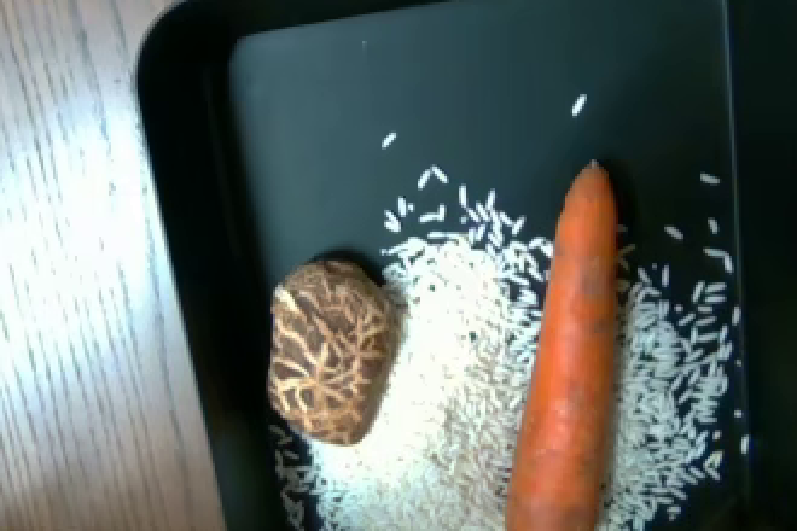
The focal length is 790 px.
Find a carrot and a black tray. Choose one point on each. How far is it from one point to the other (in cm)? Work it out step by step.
Carrot: at (561, 442), depth ~ 25.1 cm
Black tray: at (648, 13), depth ~ 23.9 cm
Offset in the image plane ~ 13.6 cm
Depth offset = 25.1 - 23.9 = 1.2 cm
Straight-line distance = sqrt(offset in the image plane**2 + depth offset**2) = sqrt(13.6**2 + 1.2**2) = 13.7 cm
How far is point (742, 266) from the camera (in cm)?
25.3
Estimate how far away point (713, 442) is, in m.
0.269
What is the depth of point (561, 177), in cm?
25.3
